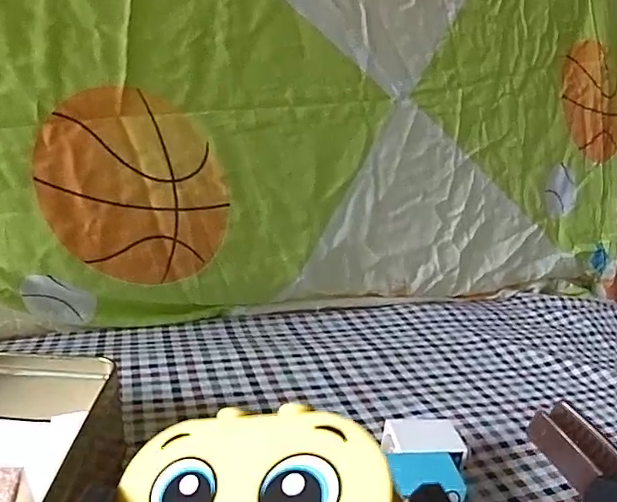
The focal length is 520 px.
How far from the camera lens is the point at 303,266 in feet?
1.501

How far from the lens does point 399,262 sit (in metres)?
0.506

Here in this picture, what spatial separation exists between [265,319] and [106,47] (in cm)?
27.6

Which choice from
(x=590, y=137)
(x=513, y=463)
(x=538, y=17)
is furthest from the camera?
(x=590, y=137)

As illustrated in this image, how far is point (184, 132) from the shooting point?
38.6 cm

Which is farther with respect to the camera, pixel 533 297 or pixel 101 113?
pixel 533 297

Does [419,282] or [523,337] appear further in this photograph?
[419,282]

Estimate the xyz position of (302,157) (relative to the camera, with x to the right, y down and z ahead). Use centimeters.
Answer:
(-0.5, -8.0, 43.3)

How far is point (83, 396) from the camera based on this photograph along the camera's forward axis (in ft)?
0.874

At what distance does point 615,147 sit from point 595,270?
170 mm

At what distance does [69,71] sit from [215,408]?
265 mm

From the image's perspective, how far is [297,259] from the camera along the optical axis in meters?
0.454

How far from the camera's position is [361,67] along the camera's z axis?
438 millimetres

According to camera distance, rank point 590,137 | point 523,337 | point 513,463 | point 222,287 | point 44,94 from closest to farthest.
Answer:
1. point 513,463
2. point 44,94
3. point 222,287
4. point 523,337
5. point 590,137

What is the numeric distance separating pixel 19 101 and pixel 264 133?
0.193 meters

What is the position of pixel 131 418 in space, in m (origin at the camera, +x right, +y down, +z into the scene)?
(-0.111, 0.102, 0.297)

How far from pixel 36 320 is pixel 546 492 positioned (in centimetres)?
40.4

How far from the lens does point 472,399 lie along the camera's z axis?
34.9 centimetres

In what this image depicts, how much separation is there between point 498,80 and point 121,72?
1.220ft

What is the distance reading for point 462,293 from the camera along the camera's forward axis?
1.796 feet

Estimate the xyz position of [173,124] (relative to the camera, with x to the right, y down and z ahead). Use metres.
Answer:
(-0.101, -0.100, 0.380)

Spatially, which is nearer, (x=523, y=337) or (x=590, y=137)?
(x=523, y=337)

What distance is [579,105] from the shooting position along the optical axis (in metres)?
0.561
